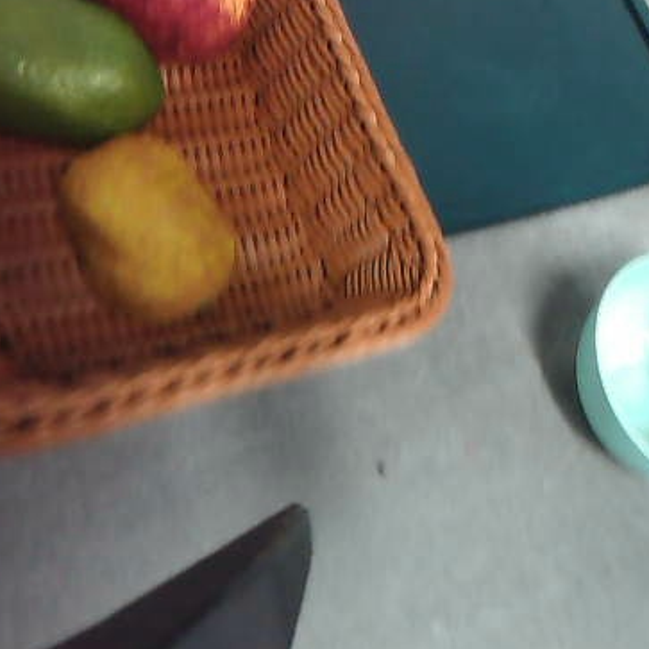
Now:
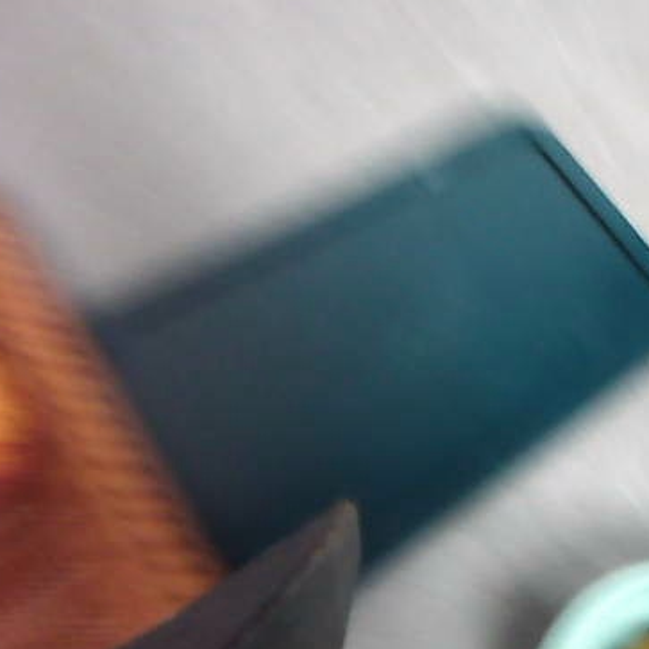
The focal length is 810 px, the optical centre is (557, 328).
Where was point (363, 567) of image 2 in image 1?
[468, 226]
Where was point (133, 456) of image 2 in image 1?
[362, 50]
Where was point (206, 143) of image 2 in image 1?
out of view
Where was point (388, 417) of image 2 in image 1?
[494, 132]
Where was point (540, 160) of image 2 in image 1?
[622, 6]
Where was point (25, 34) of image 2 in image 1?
out of view
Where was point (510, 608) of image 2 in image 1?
[559, 287]
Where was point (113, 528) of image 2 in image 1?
[323, 105]
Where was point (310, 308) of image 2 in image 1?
[447, 38]
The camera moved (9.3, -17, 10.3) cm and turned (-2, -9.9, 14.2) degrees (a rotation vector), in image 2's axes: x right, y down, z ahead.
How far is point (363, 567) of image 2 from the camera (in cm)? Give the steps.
In image 1: (468, 226)
Lens distortion: small
Corrected for the turn = (468, 226) rotated by (2, 9.9, -14.2) degrees = (581, 206)
Disparity in y = 206 - 567 = -361 px
Pixels from centre = 206 - 328 = -122 px
Depth = (focal length * move down - pixels from centre * move ahead) / disparity = (810 * (-17) - (-122) * 10.3) / (-361) = (-13770 - (-1256.6)) / (-361) = -12513.4 / (-361) = 34.7 cm
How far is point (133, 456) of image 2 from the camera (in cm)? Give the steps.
In image 1: (362, 50)
Lens distortion: small
Corrected for the turn = (362, 50) rotated by (2, 9.9, -14.2) degrees = (439, 66)
Disparity in y = 66 - 456 = -390 px
Pixels from centre = 66 - 328 = -262 px
Depth = (focal length * move down - pixels from centre * move ahead) / disparity = (810 * (-17) - (-262) * 10.3) / (-390) = (-13770 - (-2698.6)) / (-390) = -11071.4 / (-390) = 28.4 cm
